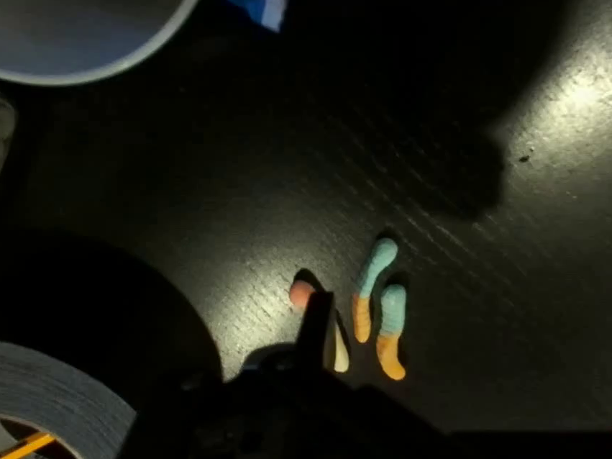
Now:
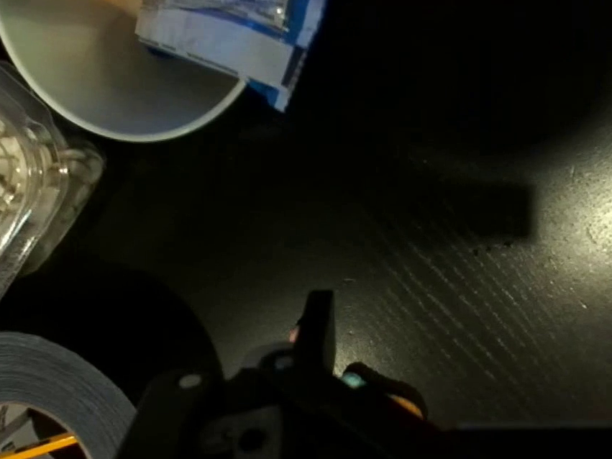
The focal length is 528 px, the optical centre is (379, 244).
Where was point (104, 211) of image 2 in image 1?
[31, 173]
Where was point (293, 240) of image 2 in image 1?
[274, 182]
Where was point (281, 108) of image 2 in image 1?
[272, 24]
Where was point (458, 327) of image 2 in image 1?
[472, 257]
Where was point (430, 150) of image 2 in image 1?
[429, 57]
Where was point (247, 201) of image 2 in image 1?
[211, 142]
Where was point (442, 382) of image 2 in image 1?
[458, 316]
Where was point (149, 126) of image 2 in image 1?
[75, 62]
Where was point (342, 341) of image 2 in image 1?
[344, 288]
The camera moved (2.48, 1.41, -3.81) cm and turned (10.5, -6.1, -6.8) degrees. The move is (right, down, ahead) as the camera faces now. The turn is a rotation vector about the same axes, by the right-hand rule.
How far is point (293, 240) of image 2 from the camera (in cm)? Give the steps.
Match in image 1: (274, 182)
Lens distortion: small
Without the rotation = (274, 182) rotated by (-10.5, 6.1, 6.8) degrees = (334, 271)
Shift in x = 334 - 293 = 41 px
Pixels from centre = 334 - 379 = -45 px
Depth = (focal length * move right - pixels from centre * move ahead) / shift = (528 * 2.48 - (-45) * (-3.81)) / 41 = (1309.44 - 171.45) / 41 = 1137.99 / 41 = 27.8 cm
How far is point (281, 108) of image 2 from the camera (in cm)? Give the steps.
Match in image 1: (272, 24)
Lens distortion: small
Without the rotation = (272, 24) rotated by (-10.5, 6.1, 6.8) degrees = (353, 126)
Shift in x = 353 - 281 = 72 px
Pixels from centre = 353 - 379 = -26 px
Depth = (focal length * move right - pixels from centre * move ahead) / shift = (528 * 2.48 - (-26) * (-3.81)) / 72 = (1309.44 - 99.06) / 72 = 1210.38 / 72 = 16.8 cm
